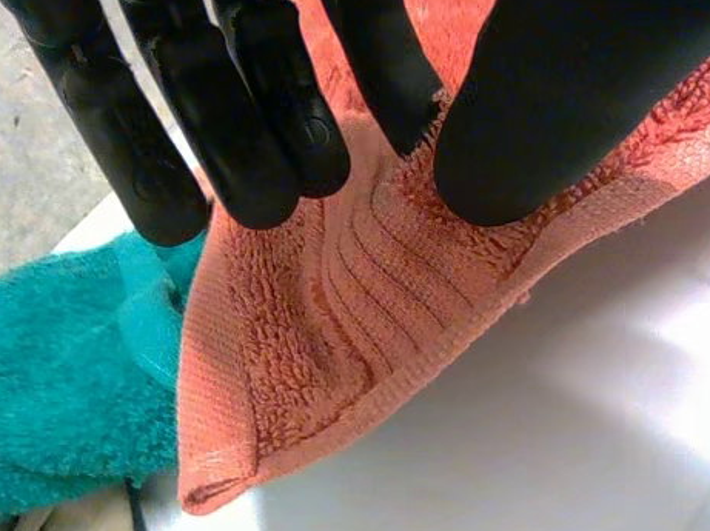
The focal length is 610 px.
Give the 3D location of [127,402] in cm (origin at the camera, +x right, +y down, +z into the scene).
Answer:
(-6.3, 3.8, 16.6)

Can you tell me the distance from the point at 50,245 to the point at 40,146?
0.09m

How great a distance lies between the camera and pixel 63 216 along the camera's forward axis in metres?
0.55

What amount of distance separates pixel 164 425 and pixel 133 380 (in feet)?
0.05

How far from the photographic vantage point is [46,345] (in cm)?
19.0

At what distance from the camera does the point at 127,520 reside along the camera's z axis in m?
0.17

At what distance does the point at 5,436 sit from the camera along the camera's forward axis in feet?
0.54

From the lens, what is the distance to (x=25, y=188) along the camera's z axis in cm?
52.1

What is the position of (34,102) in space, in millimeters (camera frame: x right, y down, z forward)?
(-279, -142, 506)

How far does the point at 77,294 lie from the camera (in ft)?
0.75

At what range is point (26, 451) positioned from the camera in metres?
0.16

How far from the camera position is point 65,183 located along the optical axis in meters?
0.54

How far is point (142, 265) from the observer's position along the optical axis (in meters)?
0.25

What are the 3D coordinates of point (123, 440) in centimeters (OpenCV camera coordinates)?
(-6.3, 4.8, 16.5)
